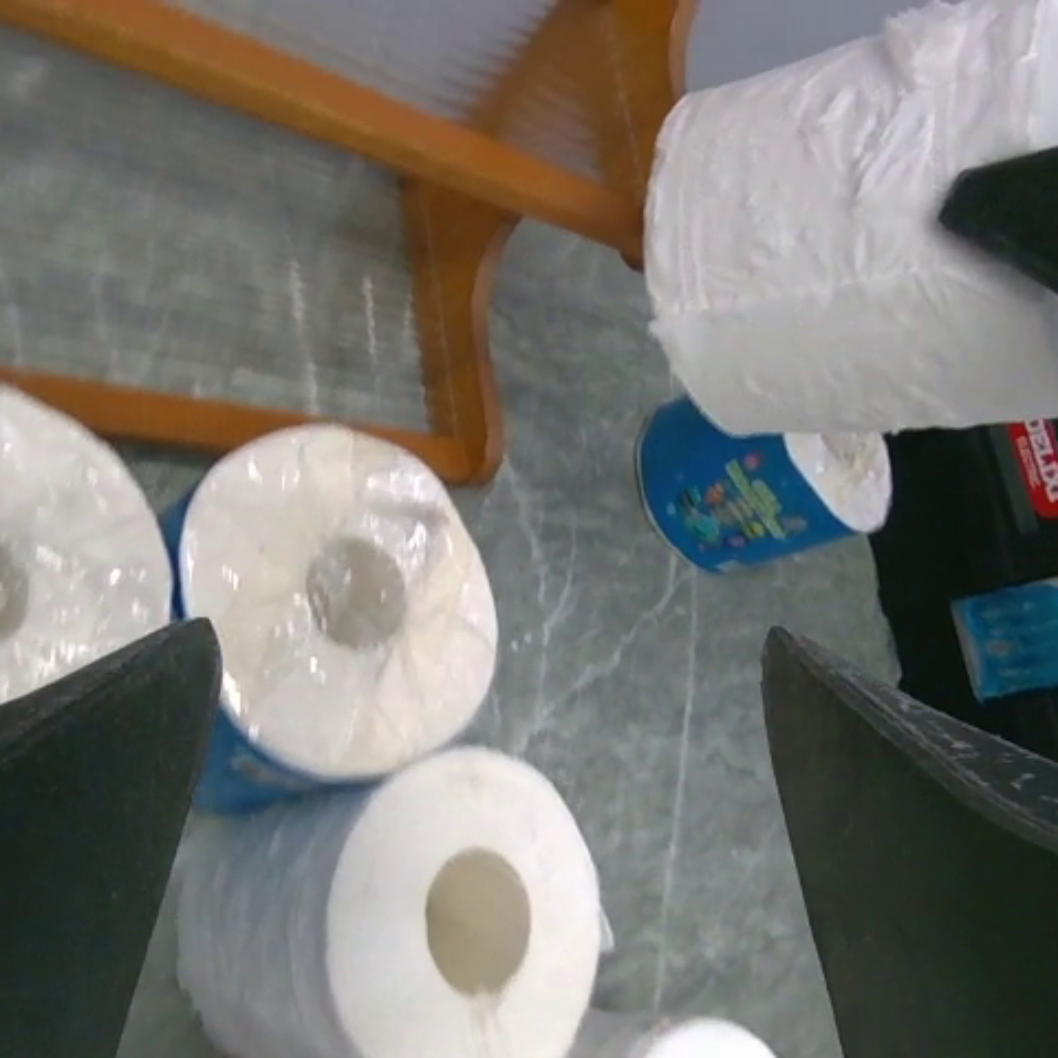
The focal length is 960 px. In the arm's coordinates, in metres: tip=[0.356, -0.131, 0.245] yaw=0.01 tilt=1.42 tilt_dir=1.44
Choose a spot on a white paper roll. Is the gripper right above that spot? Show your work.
White paper roll: pixel (386, 913)
Spot straight below the gripper: (37, 833)
Offset right in the image ≈ 0.070 m
Offset up in the image ≈ -0.026 m
Image right, in the arm's axes = (cos(yaw), sin(yaw)) = (cos(0.01), sin(0.01)) = (1.000, 0.010)
Image up, in the arm's axes = (-sin(yaw), cos(yaw)) = (-0.010, 1.000)
Move = offset right × image right + offset up × image up = 0.070 × (1.000, 0.010) + (-0.026) × (-0.010, 1.000) = (0.070, -0.025) m
New position = tip + move = (0.356, -0.131) + (0.070, -0.025) = (0.426, -0.156) m
Length of the move = √(0.070² + (-0.025)²) = 0.074 m
Lined up (within 0.02 m)? 0.074 ≥ 0.02, so no
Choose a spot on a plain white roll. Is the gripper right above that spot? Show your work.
Plain white roll: pixel (329, 560)
Spot straight below the gripper: (37, 833)
Offset right in the image ≈ 0.037 m
Offset up in the image ≈ 0.071 m
Image right, in the arm's axes = (cos(yaw), sin(yaw)) = (cos(0.01), sin(0.01)) = (1.000, 0.010)
Image up, in the arm's axes = (-sin(yaw), cos(yaw)) = (-0.010, 1.000)
Move = offset right × image right + offset up × image up = 0.037 × (1.000, 0.010) + 0.071 × (-0.010, 1.000) = (0.036, 0.071) m
New position = tip + move = (0.356, -0.131) + (0.036, 0.071) = (0.392, -0.060) m
Length of the move = √(0.036² + 0.071²) = 0.080 m
Lined up (within 0.02 m)? 0.080 ≥ 0.02, so no
